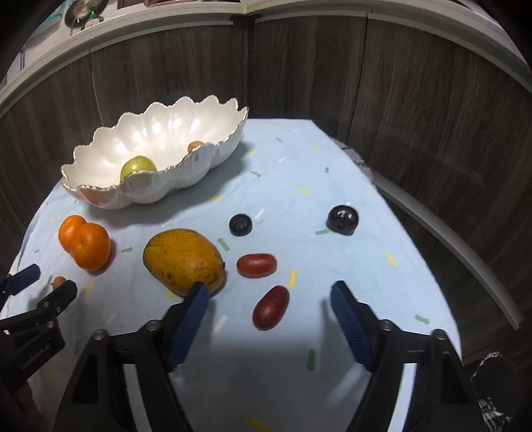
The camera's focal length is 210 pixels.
Depth estimate for the light blue patterned cloth, please. (Unit: metres)
Answer: The camera is 0.104 m from the light blue patterned cloth.
Depth estimate for the dark red oblong fruit @ (270, 308), please. (Unit: metres)
Answer: The camera is 0.125 m from the dark red oblong fruit @ (270, 308).
Grasp planning: width of the dark red oblong fruit @ (270, 308)? (Unit: metres)
Answer: Somewhere near 0.018 m.
Please determine how far apart the dark red oblong fruit @ (270, 308) and the light blue patterned cloth @ (242, 377) are. (Unit: metres)
Answer: That's roughly 0.051 m.
